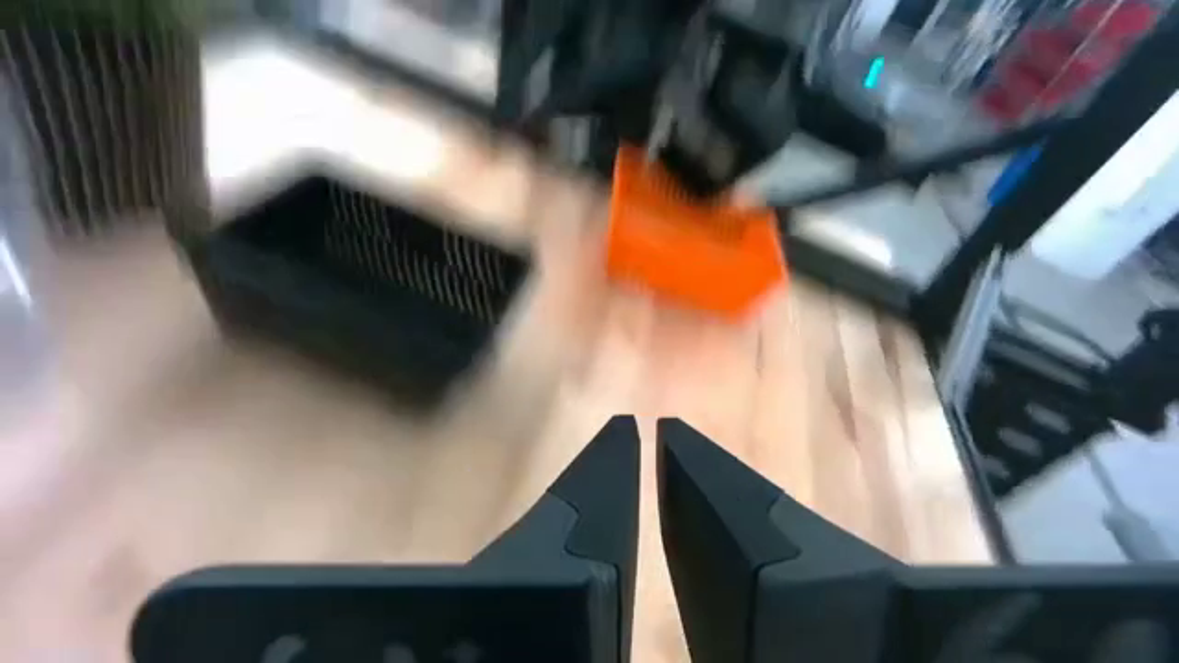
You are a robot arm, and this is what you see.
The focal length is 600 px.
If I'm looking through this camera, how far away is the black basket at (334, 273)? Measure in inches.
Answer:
15.1
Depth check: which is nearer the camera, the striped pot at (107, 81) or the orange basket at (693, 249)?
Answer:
striped pot
